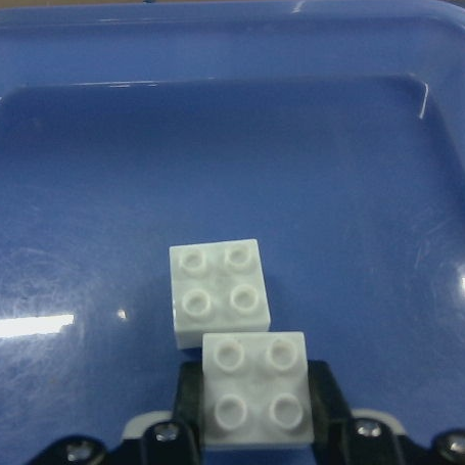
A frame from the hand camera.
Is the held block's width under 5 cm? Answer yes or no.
yes
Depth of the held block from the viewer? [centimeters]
13.9 cm
